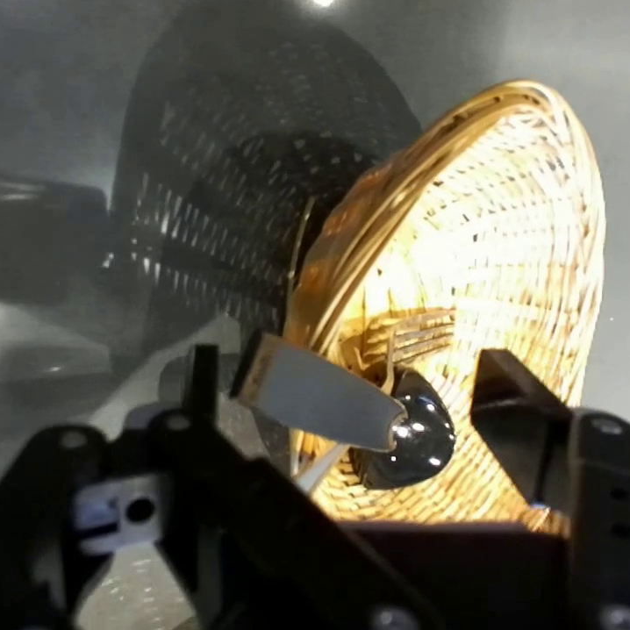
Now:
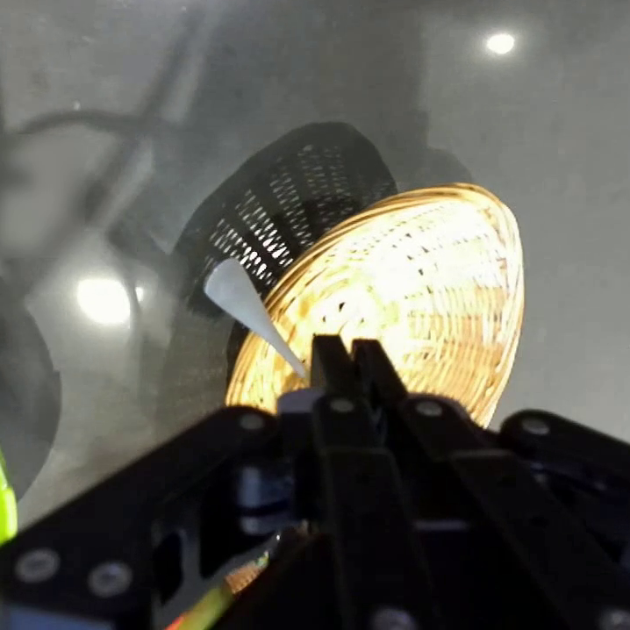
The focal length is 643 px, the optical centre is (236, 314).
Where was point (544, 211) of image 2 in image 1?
hidden
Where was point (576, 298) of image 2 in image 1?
hidden
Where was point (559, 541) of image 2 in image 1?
on the gripper
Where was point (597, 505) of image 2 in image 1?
on the gripper
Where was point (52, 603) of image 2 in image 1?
on the gripper
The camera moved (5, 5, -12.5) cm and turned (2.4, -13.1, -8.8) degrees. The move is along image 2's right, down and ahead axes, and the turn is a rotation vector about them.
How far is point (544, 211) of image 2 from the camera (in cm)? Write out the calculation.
Same point in image 1: hidden, so can't triangulate
Depth by eye ~ 43.8 cm
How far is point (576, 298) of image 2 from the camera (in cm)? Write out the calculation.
Same point in image 1: hidden, so can't triangulate
Depth by eye ~ 47.7 cm
